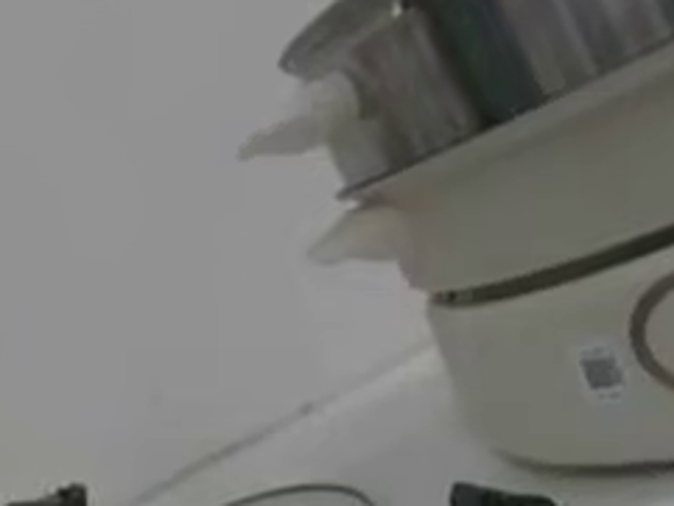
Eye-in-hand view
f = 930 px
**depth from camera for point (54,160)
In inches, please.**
about 27.5 inches

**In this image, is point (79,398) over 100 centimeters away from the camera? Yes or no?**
no

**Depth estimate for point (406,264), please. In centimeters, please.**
about 40.7 centimeters

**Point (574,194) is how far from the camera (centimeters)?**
about 33.4 centimeters

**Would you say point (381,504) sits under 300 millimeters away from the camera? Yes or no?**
no

